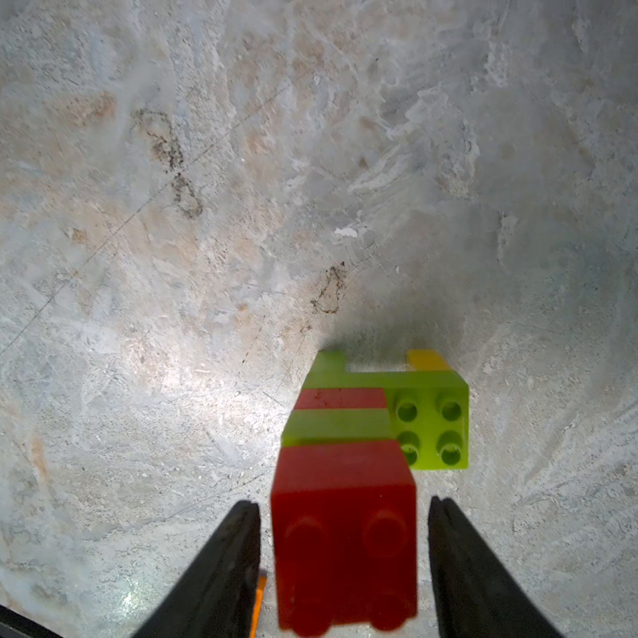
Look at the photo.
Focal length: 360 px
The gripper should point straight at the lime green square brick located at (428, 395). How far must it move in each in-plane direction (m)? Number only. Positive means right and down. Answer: [+0.033, -0.003]
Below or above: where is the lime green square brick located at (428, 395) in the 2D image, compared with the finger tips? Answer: above
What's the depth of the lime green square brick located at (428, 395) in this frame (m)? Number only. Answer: 0.134
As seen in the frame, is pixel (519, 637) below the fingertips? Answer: yes
